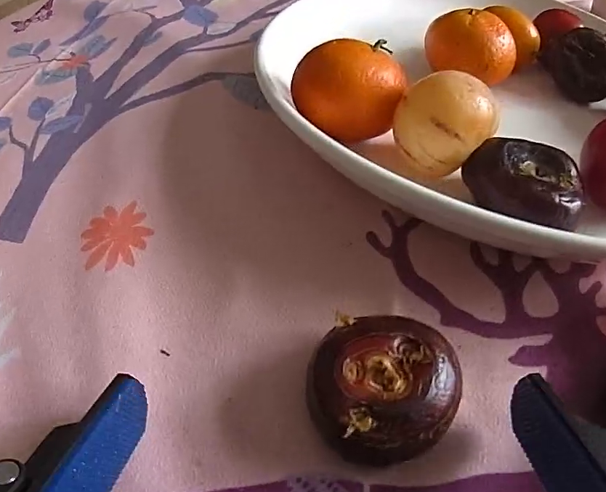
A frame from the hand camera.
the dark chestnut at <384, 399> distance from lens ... 10.3 centimeters.
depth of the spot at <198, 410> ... 12.2 centimeters.
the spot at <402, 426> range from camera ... 10.0 centimeters.
